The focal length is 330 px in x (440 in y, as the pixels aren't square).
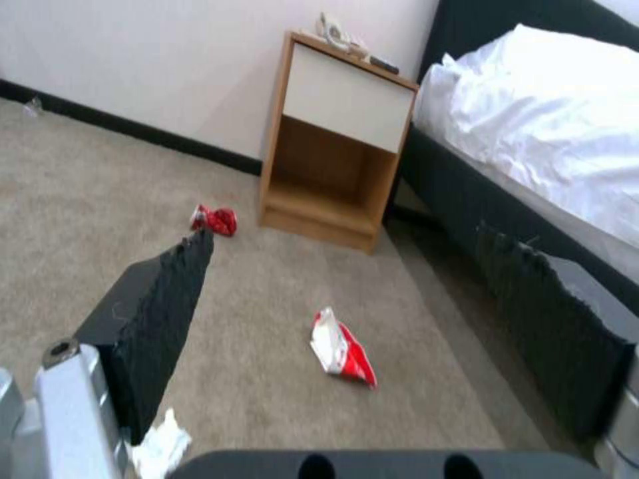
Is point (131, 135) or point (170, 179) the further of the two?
point (131, 135)

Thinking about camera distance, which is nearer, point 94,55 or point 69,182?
point 69,182

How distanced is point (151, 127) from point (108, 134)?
14.6 cm

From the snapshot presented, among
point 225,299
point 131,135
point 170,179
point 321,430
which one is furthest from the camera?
point 131,135

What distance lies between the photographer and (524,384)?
2.762ft

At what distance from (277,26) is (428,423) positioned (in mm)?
1061

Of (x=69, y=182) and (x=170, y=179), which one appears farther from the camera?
(x=170, y=179)

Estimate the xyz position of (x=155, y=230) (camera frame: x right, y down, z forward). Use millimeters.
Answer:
(-427, -17, 832)

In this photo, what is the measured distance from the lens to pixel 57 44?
1091 mm

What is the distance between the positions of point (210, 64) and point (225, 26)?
0.371ft

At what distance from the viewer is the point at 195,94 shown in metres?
1.201

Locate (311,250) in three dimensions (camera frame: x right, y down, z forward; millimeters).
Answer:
(-27, 27, 1015)

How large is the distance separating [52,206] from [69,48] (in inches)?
22.89

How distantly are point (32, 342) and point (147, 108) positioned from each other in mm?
863

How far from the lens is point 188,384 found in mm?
541

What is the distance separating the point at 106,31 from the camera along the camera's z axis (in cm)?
109.5

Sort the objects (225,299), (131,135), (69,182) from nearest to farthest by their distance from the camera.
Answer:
(225,299) < (69,182) < (131,135)

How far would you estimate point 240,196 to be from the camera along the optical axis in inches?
44.76

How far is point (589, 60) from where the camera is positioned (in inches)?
36.25

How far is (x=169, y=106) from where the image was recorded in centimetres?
120.1

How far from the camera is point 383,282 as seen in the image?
1.009 metres

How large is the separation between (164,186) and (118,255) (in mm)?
335

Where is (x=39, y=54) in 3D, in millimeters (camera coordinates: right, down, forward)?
(-956, -472, 1093)
